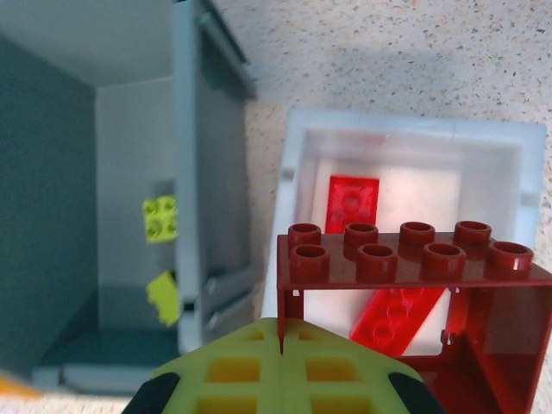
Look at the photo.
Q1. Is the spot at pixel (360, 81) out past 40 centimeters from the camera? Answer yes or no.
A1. no

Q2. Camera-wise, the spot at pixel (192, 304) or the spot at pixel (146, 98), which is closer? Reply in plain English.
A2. Of the spot at pixel (146, 98) and the spot at pixel (192, 304), the one nearer the lens is the spot at pixel (192, 304).

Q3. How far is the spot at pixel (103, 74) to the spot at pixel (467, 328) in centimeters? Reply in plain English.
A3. Measured in 3D, the distance from the spot at pixel (103, 74) to the spot at pixel (467, 328) is 29.0 centimeters.

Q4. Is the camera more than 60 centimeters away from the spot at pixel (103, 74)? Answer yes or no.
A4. no

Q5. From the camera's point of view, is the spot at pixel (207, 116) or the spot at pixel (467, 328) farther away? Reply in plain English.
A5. Of the pair the spot at pixel (467, 328) and the spot at pixel (207, 116), the one farther out is the spot at pixel (207, 116).

